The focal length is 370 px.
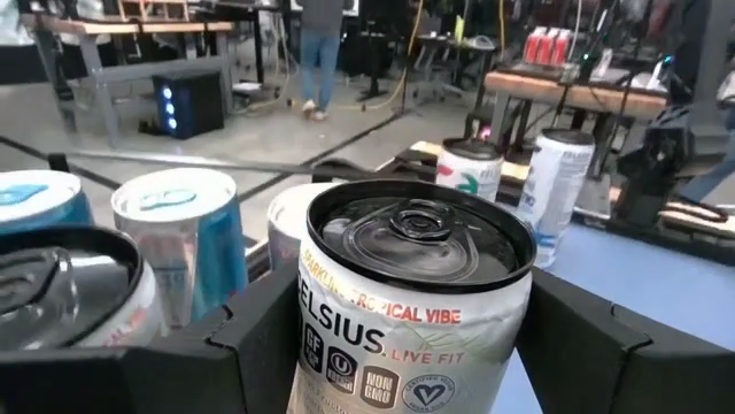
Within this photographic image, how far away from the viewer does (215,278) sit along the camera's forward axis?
165mm

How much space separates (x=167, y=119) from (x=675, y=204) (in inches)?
111.85

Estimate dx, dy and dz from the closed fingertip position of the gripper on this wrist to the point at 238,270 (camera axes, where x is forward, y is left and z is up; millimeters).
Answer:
(68, 74, -10)

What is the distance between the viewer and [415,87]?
4068mm

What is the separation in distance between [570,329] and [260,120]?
11.349 ft

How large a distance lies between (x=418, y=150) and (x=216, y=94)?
2.464 m

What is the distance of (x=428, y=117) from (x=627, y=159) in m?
3.245

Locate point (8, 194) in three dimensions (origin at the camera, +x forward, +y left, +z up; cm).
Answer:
(16.1, 15.9, 0.7)

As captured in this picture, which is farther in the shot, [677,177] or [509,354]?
[677,177]

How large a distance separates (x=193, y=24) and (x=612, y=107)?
256.5 cm

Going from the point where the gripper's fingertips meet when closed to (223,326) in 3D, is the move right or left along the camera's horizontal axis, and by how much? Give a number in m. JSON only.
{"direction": "left", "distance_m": 0.036}

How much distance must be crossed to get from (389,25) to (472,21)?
777 millimetres

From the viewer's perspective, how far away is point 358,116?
3585 mm

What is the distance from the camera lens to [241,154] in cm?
250.5

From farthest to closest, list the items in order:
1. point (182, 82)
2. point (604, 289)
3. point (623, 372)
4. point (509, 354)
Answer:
point (182, 82), point (604, 289), point (509, 354), point (623, 372)

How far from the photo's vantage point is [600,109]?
154.8cm

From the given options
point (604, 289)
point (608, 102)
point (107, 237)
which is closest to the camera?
point (107, 237)

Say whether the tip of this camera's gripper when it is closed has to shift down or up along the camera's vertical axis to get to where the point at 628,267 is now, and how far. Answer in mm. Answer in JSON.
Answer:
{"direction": "down", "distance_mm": 51}

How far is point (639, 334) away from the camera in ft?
0.204

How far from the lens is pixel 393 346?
7.0cm

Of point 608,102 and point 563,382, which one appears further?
point 608,102

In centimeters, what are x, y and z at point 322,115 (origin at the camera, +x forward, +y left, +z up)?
(336.6, 44.0, 85.8)

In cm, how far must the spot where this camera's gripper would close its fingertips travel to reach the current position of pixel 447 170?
22.6

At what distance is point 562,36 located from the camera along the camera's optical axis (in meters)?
1.766

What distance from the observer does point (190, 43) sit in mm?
2734

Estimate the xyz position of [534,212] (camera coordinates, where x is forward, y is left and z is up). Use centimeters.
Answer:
(41.0, -18.1, -0.2)

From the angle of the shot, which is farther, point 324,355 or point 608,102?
point 608,102
